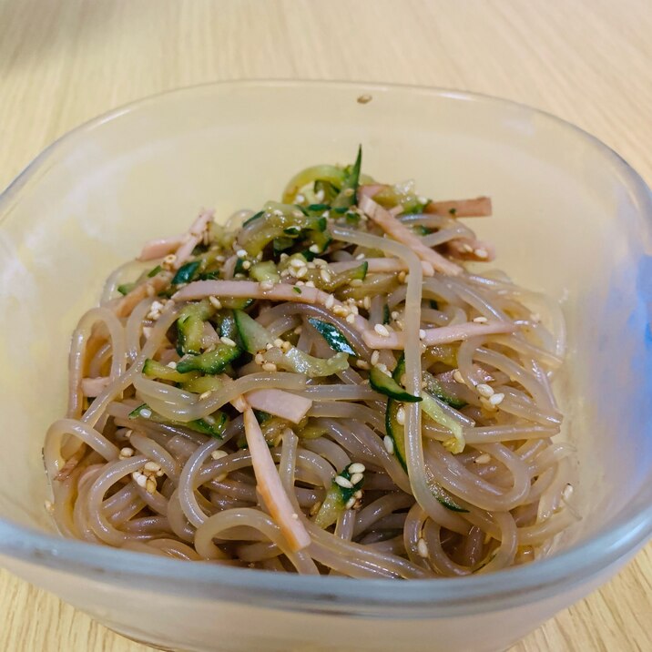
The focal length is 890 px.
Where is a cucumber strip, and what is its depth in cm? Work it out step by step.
Pixel: (307, 362)
Edge pixels: (263, 356), (347, 367)
Span in the image = sqrt((347 - 263)**2 + (367 - 356)**2) = 85 px
Actual span ~ 1.8 cm
Depth = focal length * actual span / span in the image = 890 * 1.8 / 85 = 18.8 cm
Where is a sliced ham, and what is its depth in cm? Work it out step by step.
Pixel: (439, 334)
Edge pixels: (364, 341), (515, 327)
Span in the image = sqrt((515 - 364)**2 + (341 - 327)**2) = 152 px
Actual span ~ 3.3 cm
Depth = focal length * actual span / span in the image = 890 * 3.3 / 152 = 19.3 cm
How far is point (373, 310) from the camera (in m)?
0.200
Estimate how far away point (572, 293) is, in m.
0.221
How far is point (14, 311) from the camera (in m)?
0.204
